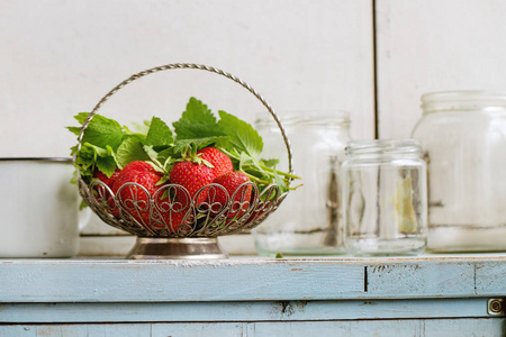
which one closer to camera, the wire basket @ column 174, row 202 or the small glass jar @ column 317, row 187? The wire basket.
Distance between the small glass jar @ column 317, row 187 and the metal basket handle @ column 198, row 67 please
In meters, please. 0.176 meters.
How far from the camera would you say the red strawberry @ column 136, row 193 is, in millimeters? 720 millimeters.
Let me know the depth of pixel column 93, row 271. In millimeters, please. 701 millimeters.
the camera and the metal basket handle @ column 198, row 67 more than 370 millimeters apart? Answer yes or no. Yes.
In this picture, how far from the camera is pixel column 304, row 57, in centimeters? 94.5 centimeters.
